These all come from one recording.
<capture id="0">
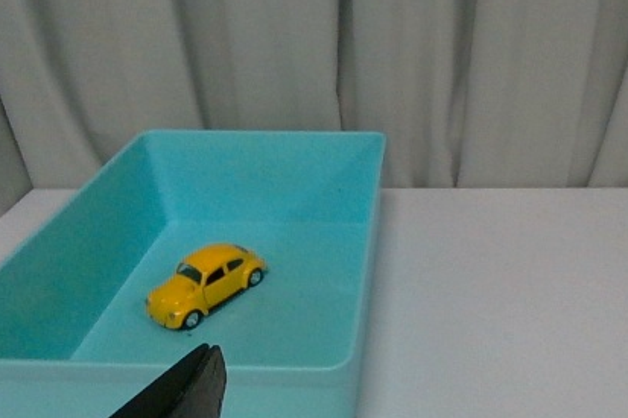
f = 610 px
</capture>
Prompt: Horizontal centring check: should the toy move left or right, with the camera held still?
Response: right

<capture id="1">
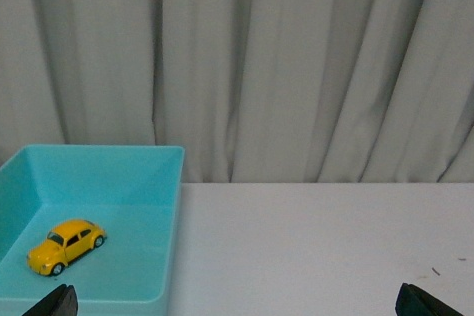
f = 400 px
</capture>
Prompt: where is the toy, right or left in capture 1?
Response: left

